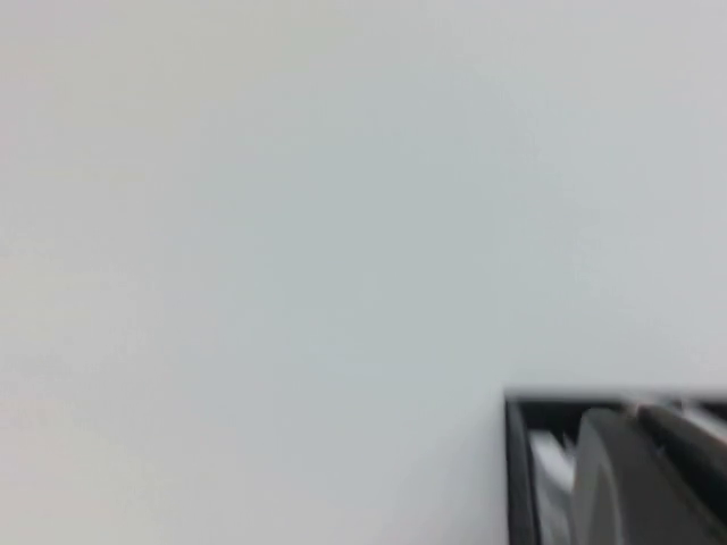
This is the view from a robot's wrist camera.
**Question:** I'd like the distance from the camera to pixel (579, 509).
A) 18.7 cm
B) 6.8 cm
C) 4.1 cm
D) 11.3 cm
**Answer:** D

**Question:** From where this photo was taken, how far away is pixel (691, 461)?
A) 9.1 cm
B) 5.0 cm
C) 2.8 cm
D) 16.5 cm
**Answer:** A

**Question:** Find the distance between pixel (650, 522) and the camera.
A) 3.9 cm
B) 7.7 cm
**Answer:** B

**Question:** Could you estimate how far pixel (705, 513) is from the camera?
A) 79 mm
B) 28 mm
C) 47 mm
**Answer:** A

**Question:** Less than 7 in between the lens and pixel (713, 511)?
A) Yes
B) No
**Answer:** A

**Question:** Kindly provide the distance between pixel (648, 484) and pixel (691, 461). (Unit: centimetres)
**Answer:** 1.0 cm

